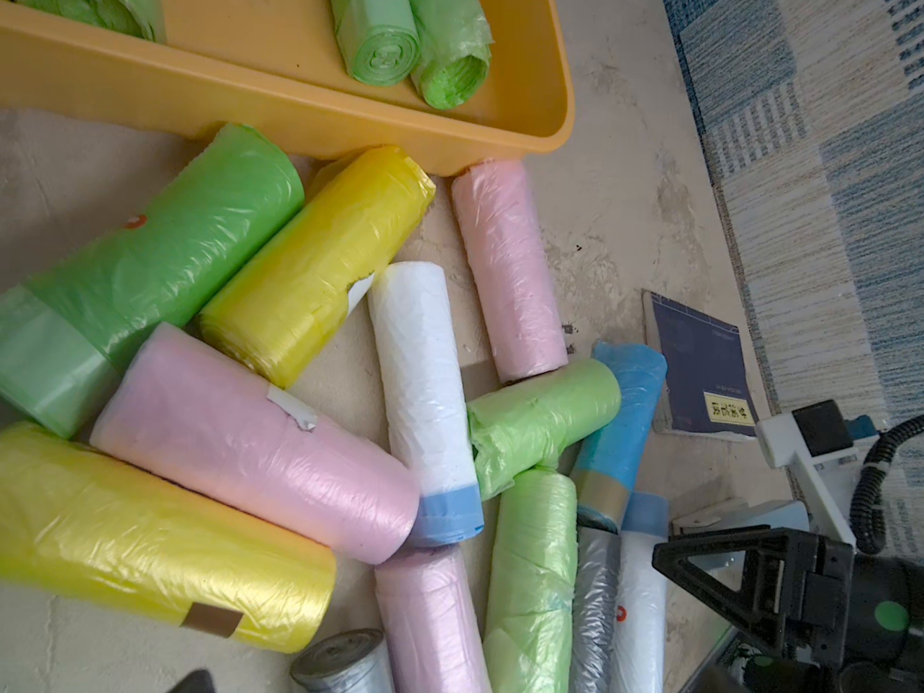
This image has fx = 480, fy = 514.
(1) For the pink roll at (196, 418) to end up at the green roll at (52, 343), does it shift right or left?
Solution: left
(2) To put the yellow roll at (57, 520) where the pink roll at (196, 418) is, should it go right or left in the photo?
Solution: right
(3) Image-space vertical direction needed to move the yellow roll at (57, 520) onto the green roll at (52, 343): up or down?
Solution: up
